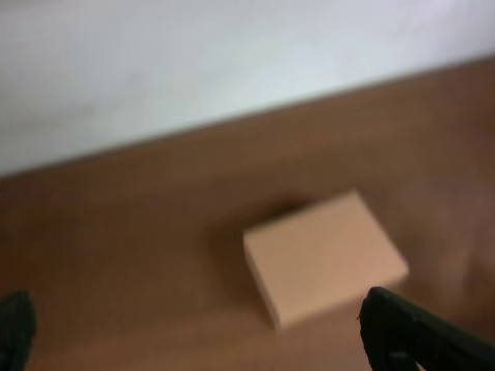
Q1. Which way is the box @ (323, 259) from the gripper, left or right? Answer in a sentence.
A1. Measured against the claw, the box @ (323, 259) lies right.

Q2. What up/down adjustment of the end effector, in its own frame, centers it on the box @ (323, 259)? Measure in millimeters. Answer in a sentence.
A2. In the tool frame, the vertical correction needed to align with the box @ (323, 259) is 239 mm down.

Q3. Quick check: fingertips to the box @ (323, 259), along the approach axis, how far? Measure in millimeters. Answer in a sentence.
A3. To be level with the box @ (323, 259), the gripper must still advance 322 mm.

